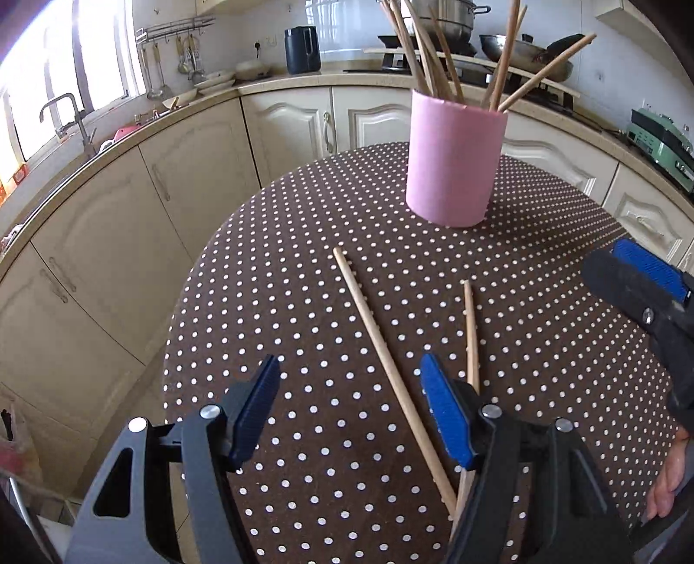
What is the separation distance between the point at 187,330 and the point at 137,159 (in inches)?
28.99

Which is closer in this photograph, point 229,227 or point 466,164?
point 466,164

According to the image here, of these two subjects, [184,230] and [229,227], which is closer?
[229,227]

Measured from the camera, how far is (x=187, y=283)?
0.194 metres

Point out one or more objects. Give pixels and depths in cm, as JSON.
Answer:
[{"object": "pink holder", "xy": [453, 164], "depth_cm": 17.7}, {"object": "dotted desk", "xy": [276, 304], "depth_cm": 17.6}]

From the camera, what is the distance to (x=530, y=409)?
117 mm

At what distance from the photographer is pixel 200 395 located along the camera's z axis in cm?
13.4

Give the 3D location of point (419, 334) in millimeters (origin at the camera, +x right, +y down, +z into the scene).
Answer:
(43, 27, 156)

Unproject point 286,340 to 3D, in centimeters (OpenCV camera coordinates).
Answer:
(-3.8, 3.0, 15.8)

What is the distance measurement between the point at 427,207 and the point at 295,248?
4.68 inches

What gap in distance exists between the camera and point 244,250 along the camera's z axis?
0.701ft

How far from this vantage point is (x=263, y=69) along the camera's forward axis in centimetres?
99.9

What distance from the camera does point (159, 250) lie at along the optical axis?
720 millimetres

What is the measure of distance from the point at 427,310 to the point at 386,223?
0.094m

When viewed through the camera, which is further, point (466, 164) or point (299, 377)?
point (466, 164)

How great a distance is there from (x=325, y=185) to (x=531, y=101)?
23.87 inches

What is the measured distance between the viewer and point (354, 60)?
902 millimetres

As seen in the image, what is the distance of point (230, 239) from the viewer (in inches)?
8.89
